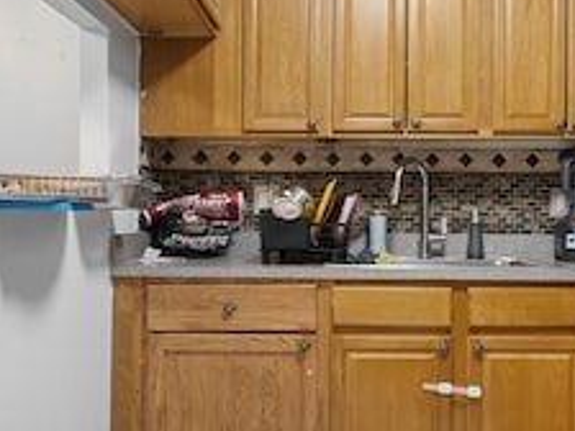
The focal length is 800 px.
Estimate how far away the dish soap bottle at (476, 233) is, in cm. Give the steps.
Opposite edges: (475, 207), (475, 260)
Physical span ~ 22.2 cm
Span in the image = 260 - 207 = 53 px
Depth = focal length * physical span / span in the image = 800 * 22.2 / 53 = 335.1 cm
